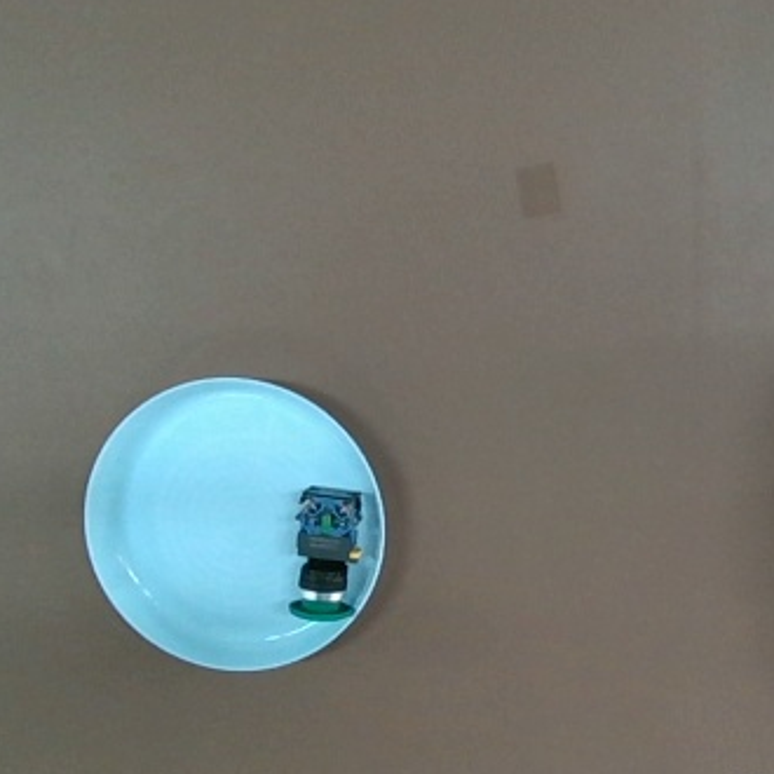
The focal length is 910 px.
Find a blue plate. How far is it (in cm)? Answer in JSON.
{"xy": [200, 479], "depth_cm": 56.7}
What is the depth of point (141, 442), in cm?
56.0
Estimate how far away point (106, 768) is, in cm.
59.9
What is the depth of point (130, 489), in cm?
56.7
